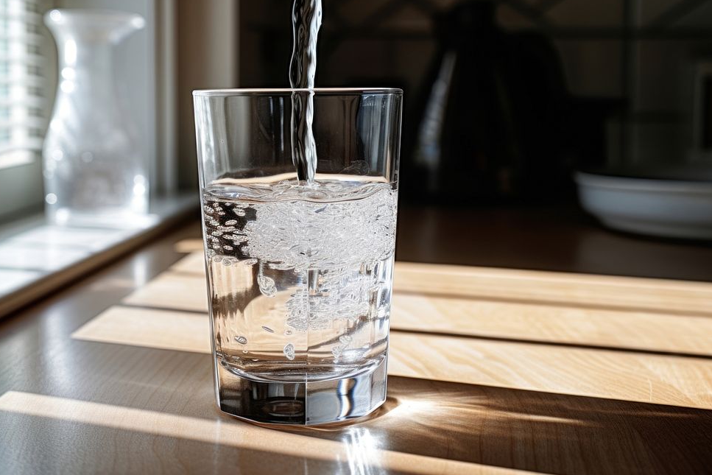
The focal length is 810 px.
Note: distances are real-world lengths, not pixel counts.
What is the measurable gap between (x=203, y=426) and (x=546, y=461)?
0.16 meters

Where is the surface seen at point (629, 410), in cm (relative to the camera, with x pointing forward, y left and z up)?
(43, -15, -9)

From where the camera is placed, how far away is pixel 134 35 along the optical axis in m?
1.14

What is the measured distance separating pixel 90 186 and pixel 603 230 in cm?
64

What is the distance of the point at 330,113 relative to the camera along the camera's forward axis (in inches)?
15.3

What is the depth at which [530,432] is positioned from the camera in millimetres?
394

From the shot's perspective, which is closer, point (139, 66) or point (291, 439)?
point (291, 439)

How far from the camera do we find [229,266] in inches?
15.5

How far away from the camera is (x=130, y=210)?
957 millimetres

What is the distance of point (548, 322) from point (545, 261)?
0.82 ft

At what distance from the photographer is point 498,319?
0.61 m

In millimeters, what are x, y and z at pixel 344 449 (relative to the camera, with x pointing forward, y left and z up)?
(366, 5, -96)

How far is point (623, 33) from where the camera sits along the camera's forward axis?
1.42 m

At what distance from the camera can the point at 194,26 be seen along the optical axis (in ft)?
4.11

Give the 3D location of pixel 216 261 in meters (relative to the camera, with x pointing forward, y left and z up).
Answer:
(0.40, 0.07, -0.01)

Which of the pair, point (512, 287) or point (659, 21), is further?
point (659, 21)

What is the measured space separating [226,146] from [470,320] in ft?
0.92

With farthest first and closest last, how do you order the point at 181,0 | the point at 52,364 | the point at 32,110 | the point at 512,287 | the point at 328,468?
the point at 181,0 → the point at 32,110 → the point at 512,287 → the point at 52,364 → the point at 328,468

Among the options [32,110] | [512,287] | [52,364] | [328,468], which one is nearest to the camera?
[328,468]

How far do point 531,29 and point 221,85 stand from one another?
57 centimetres

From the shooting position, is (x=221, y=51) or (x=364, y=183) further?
(x=221, y=51)

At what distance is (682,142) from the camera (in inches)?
57.0

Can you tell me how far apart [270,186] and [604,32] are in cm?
119
